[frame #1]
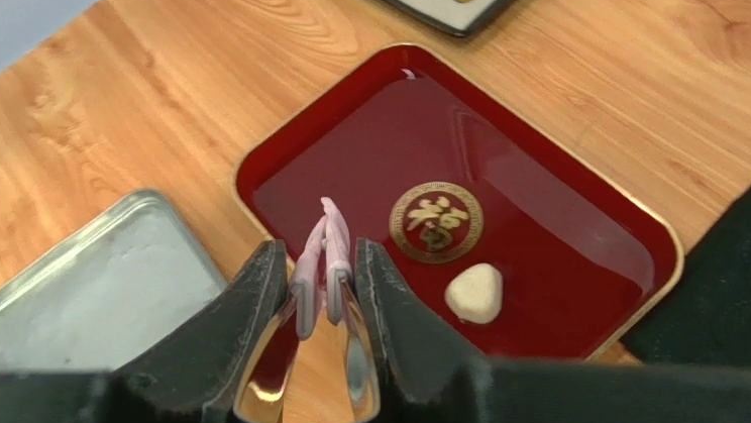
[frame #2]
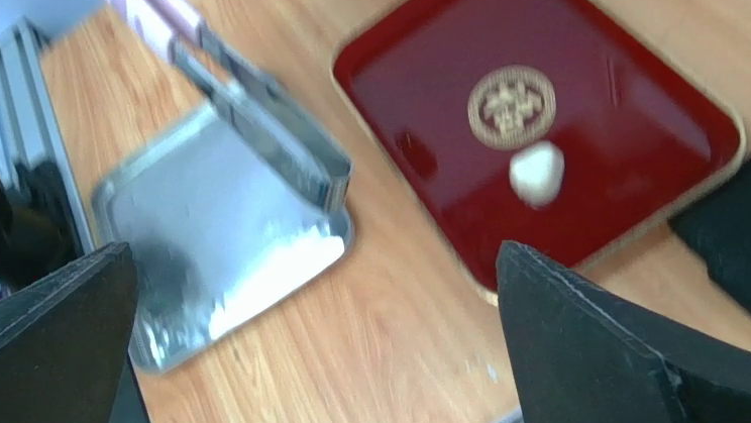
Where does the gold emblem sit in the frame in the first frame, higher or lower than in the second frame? lower
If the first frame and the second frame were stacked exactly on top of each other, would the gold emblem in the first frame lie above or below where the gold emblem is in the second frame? below
